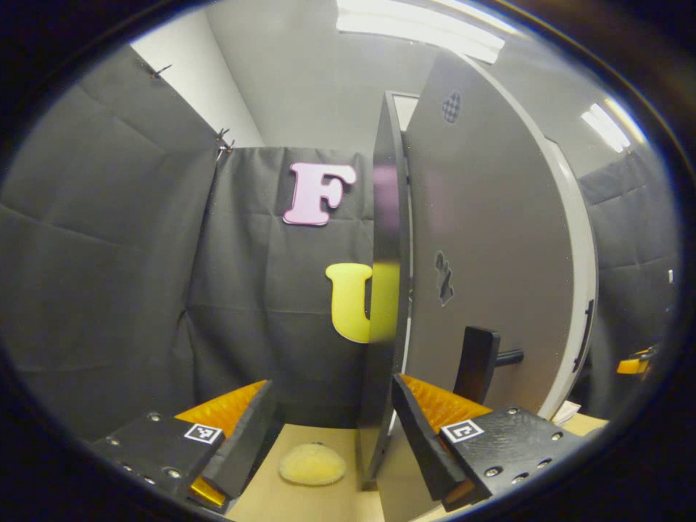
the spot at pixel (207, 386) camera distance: 0.664 m
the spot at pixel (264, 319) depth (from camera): 0.799 m
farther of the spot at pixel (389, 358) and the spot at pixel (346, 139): The spot at pixel (346, 139)
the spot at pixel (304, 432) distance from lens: 0.691 m
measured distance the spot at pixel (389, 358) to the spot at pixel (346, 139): 2.793 m
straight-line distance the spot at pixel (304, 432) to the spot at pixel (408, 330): 0.795 m
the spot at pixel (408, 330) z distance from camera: 0.352 m
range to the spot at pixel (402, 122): 0.399 m
